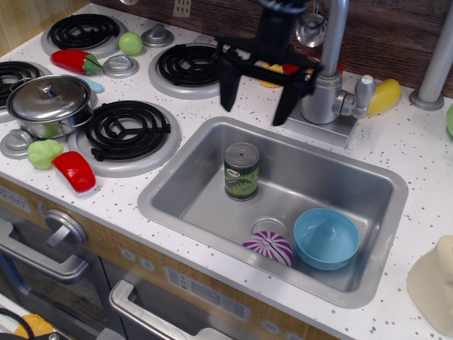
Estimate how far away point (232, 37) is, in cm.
39.6
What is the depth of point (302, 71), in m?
0.394
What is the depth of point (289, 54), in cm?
39.0
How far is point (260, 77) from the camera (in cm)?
40.1
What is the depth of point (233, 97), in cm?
43.1
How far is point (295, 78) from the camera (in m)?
0.388
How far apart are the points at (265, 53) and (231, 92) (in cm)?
5.1
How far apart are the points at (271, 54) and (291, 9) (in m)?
0.044
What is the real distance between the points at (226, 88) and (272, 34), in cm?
6.7
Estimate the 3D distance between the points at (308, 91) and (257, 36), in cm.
7.0
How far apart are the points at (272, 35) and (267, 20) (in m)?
0.014
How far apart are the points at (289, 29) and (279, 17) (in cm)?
1.3
